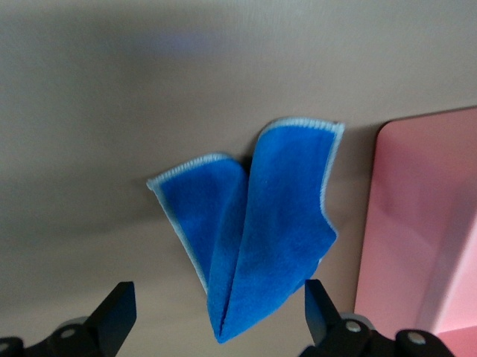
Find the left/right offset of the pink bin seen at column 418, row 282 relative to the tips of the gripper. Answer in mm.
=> right 126
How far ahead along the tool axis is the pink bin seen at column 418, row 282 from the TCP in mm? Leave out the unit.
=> 18
